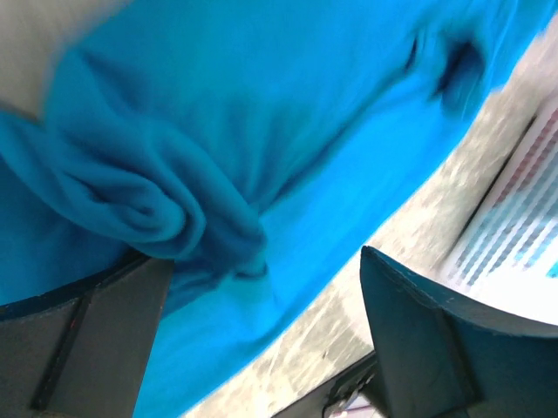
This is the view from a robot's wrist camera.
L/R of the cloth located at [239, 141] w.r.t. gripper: left
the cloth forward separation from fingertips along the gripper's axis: 0.030 metres
